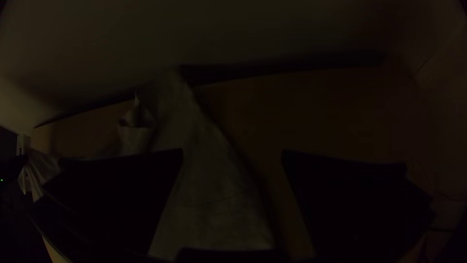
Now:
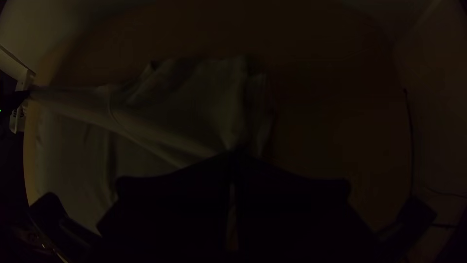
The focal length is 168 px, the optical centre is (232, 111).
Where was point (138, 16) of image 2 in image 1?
[99, 126]
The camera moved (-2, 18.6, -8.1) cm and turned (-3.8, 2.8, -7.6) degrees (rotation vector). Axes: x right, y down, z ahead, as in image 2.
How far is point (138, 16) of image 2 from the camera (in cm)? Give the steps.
Match in image 1: (99, 126)
Lens distortion: too large to triangulate
Estimated depth ≈ 27.4 cm
